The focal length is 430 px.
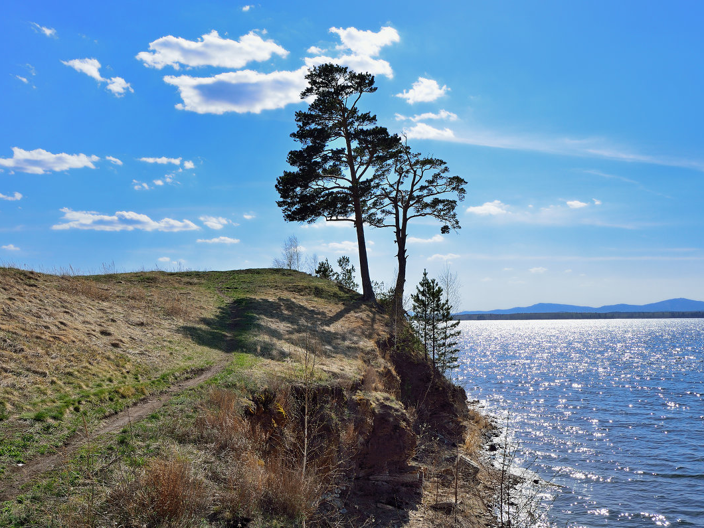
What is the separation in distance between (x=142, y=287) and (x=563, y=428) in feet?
93.2

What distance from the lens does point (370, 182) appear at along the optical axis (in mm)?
34127

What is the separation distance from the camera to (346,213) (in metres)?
34.6

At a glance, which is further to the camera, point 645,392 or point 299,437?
point 645,392

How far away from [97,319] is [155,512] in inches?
515

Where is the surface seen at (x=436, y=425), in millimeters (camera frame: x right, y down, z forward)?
(4462, 8544, 22778)

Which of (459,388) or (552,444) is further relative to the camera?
(459,388)

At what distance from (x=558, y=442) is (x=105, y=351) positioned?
76.3ft

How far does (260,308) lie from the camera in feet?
91.7

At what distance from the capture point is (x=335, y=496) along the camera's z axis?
11.1m

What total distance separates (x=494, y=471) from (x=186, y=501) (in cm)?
1496

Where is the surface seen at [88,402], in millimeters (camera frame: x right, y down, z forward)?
(-6470, 3390, 10826)

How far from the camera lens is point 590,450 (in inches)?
890

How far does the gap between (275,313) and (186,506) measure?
65.8 feet

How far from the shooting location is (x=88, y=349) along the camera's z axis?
1403 centimetres

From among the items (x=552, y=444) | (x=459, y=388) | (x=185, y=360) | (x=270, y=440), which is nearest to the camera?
(x=270, y=440)

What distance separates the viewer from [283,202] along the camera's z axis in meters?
33.2

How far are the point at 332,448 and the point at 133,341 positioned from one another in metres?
9.37

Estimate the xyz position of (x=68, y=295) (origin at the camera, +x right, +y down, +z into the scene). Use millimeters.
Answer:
(-12453, 1399, 19400)

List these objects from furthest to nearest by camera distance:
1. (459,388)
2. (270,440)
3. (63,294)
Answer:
(459,388), (63,294), (270,440)

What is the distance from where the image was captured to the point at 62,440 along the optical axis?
8906 millimetres

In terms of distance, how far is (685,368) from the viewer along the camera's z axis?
55.0 metres

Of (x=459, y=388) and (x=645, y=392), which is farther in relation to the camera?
(x=645, y=392)
